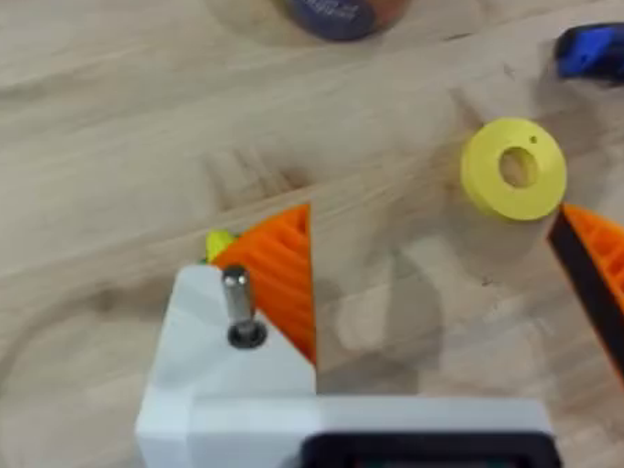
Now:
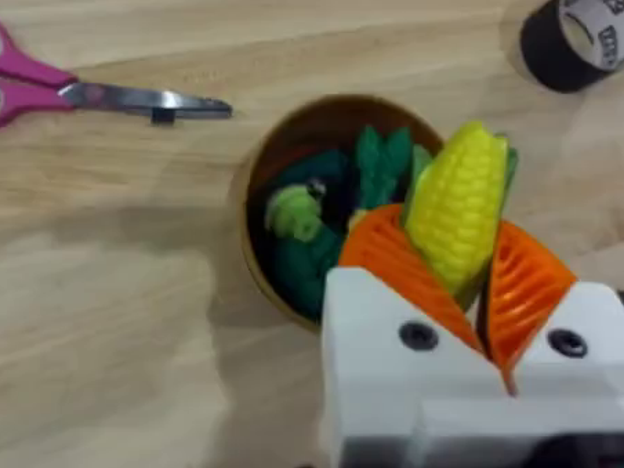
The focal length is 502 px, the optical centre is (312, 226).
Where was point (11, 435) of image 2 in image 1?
[119, 123]
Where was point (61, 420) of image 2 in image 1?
[154, 116]
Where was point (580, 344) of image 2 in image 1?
on the gripper
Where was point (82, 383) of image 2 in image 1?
[167, 93]
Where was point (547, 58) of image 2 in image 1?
out of view
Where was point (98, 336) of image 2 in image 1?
[177, 63]
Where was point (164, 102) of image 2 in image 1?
out of view
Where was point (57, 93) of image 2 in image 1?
out of view
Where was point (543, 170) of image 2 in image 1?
out of view
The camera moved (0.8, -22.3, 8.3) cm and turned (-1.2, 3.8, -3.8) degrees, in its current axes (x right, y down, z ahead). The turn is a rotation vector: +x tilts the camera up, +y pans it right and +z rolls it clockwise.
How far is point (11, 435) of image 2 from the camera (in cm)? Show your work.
In image 1: (119, 123)
Lens distortion: small
With the camera's turn undone = (119, 123) rotated by (1.2, -3.8, 3.8) degrees = (87, 95)
Parallax in y = 95 - 435 = -340 px
Pixels from centre = 95 - 226 = -131 px
Depth = (focal length × move down - pixels from centre × move ahead) / parallax = (502 × (-22.3) - (-131) × 8.3) / (-340) = (-11194.6 - (-1087.3)) / (-340) = -10107.3 / (-340) = 29.7 cm
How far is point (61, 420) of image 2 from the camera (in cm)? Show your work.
In image 1: (154, 116)
Lens distortion: small
With the camera's turn undone = (154, 116) rotated by (1.2, -3.8, 3.8) degrees = (124, 91)
Parallax in y = 91 - 420 = -329 px
Pixels from centre = 91 - 226 = -135 px
Depth = (focal length × move down - pixels from centre × move ahead) / parallax = (502 × (-22.3) - (-135) × 8.3) / (-329) = (-11194.6 - (-1120.5)) / (-329) = -10074.1 / (-329) = 30.6 cm
